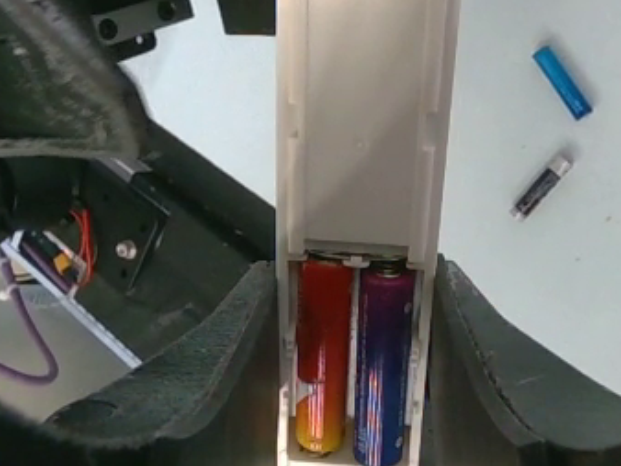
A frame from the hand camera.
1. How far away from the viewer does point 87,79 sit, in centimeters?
roughly 12.8 cm
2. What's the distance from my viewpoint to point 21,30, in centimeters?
roughly 13.3 cm
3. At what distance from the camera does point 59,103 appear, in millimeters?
roughly 138 mm
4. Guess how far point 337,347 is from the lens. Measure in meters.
roughly 0.138 m
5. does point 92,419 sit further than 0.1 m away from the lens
no
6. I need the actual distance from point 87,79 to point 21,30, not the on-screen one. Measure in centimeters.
roughly 1.8 cm
